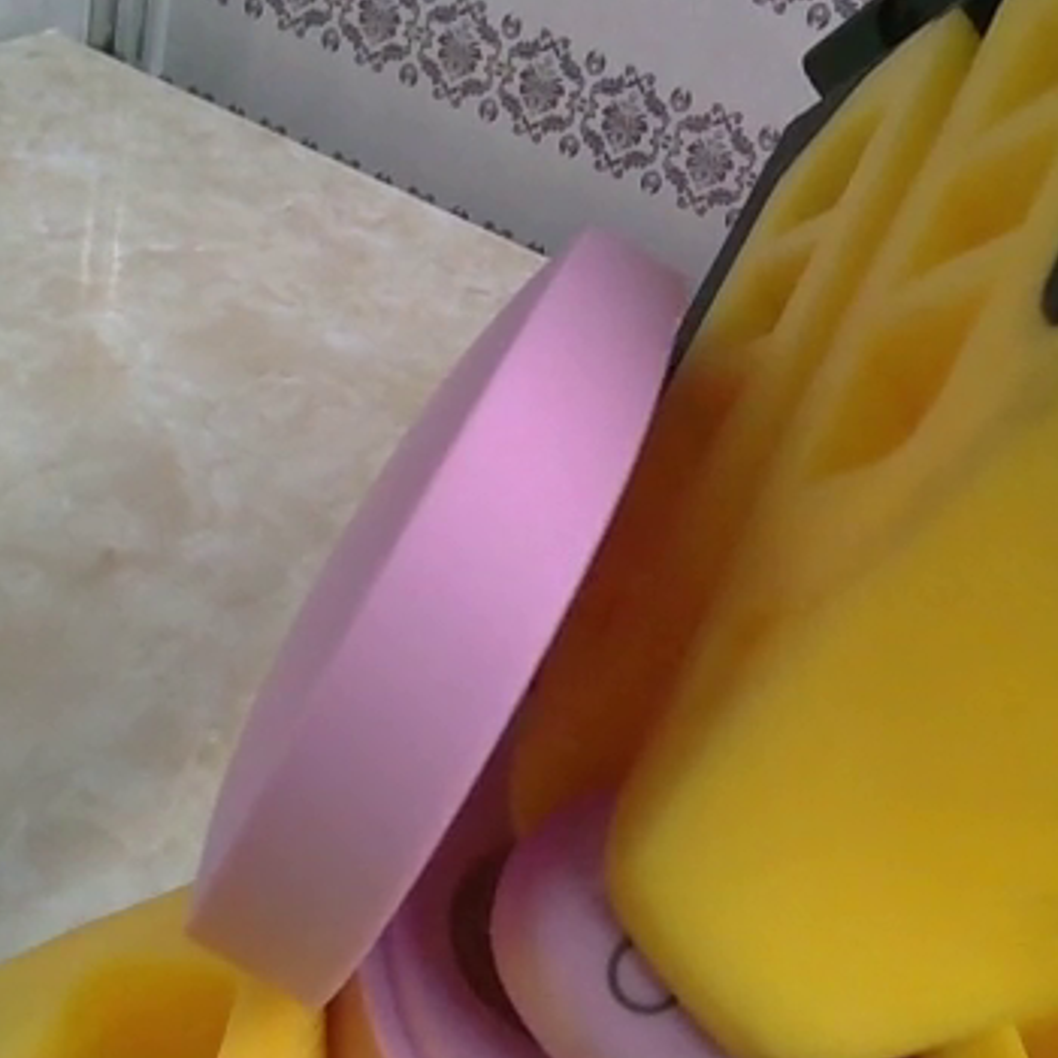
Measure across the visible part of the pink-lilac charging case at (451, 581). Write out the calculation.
Actual span ≈ 4.8 cm
Endpoints: (240, 962), (635, 251)
Apparent span = √((635 - 240)² + (962 - 251)²) = 813 px
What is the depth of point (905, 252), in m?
0.068
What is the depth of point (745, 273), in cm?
9.3
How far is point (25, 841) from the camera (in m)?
0.320
